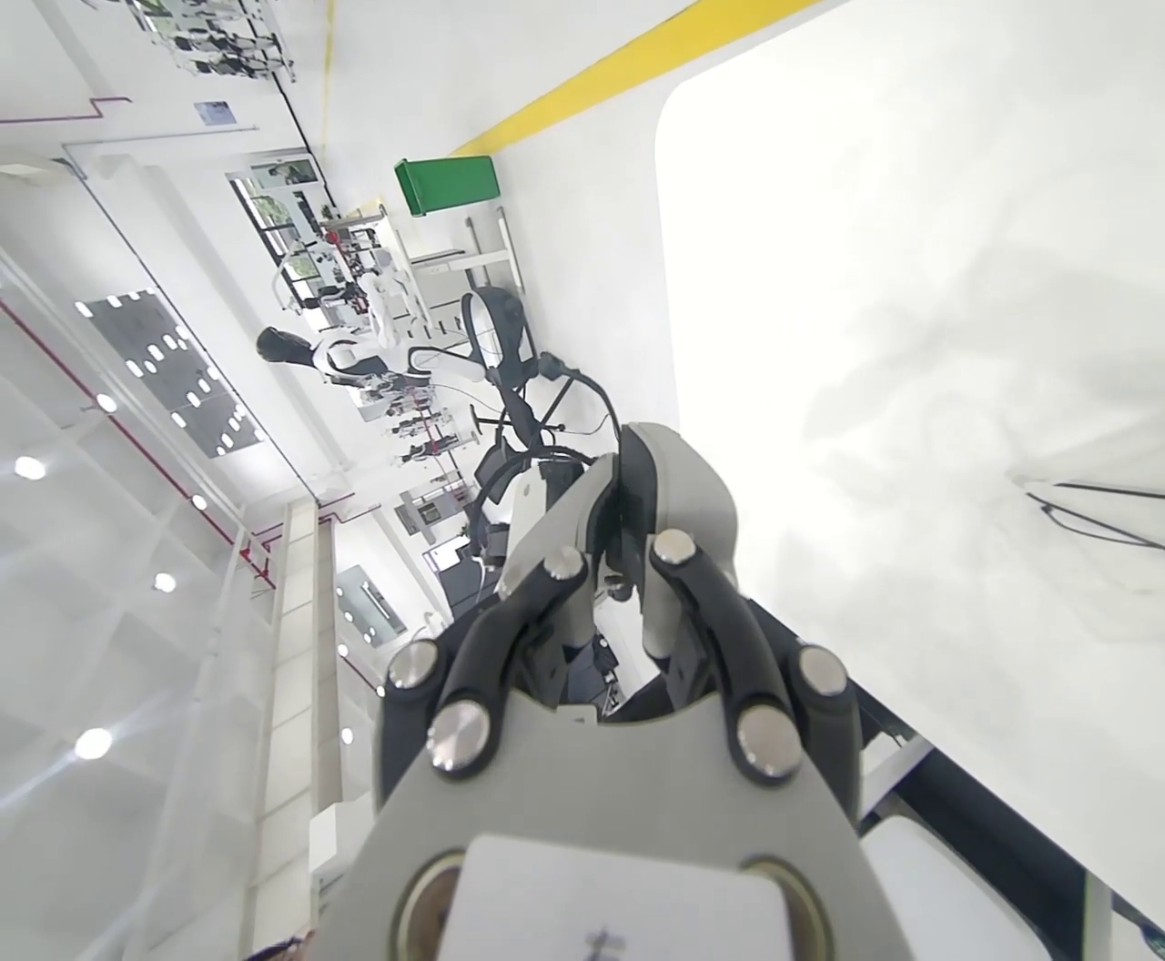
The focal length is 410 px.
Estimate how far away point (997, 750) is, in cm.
34.7
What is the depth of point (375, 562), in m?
6.58
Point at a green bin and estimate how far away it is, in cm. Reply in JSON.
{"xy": [446, 183], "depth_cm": 213.7}
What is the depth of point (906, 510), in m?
0.33
